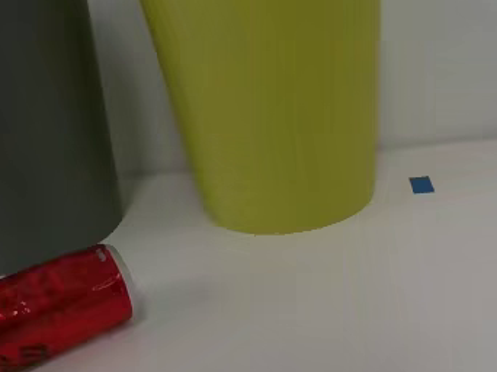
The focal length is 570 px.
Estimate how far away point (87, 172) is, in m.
0.461
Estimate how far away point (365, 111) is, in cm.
45.4
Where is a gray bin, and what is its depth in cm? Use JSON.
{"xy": [42, 160], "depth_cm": 42.5}
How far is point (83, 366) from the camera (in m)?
0.337
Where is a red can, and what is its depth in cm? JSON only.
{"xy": [35, 316], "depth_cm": 32.8}
